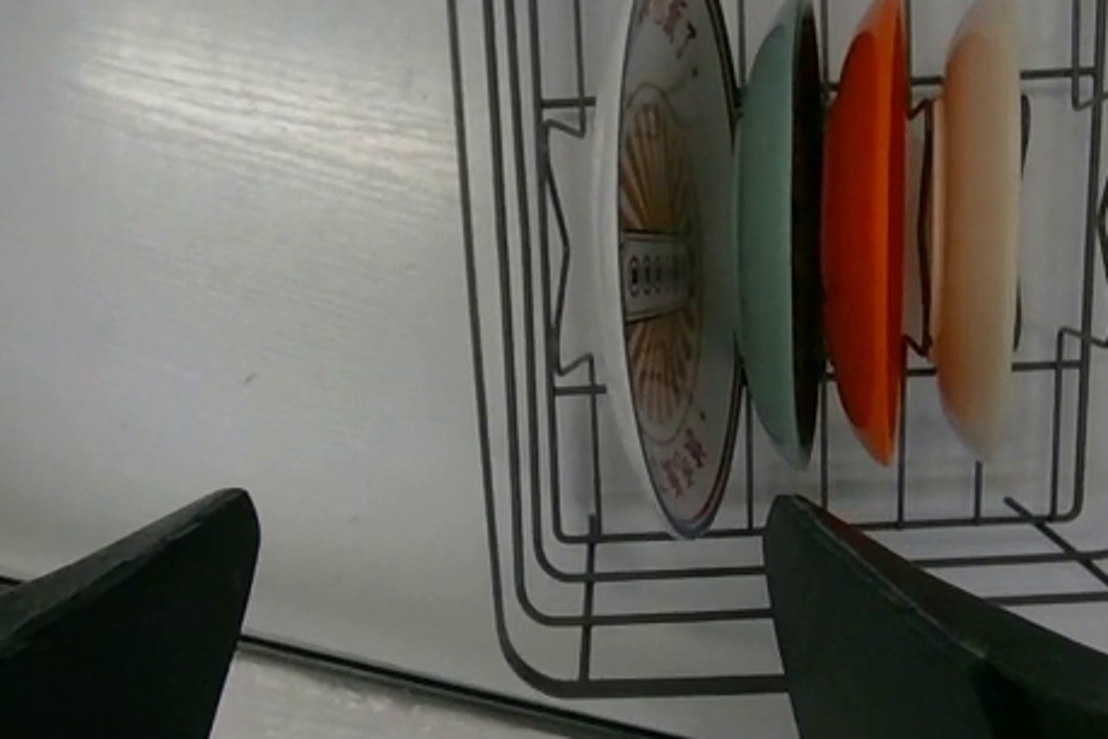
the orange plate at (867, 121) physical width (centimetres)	2
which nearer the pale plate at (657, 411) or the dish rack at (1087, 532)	pale plate
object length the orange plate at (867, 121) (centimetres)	12
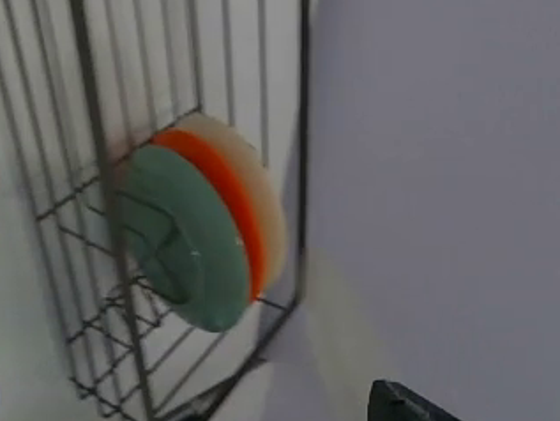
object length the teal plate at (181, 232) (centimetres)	14
